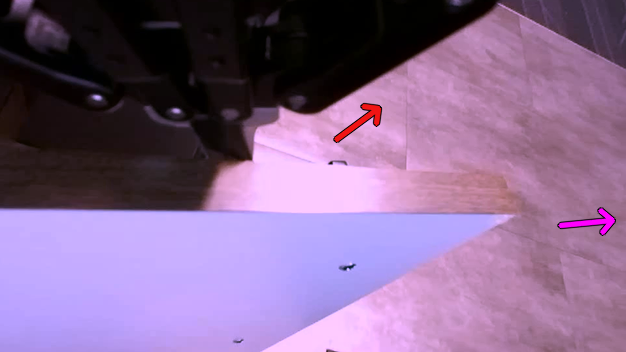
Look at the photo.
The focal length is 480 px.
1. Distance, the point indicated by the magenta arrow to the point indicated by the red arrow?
Roughly 78.1 centimetres.
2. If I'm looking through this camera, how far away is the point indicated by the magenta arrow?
Approximately 137.0 centimetres.
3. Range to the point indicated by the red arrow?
119.6 centimetres from the camera.
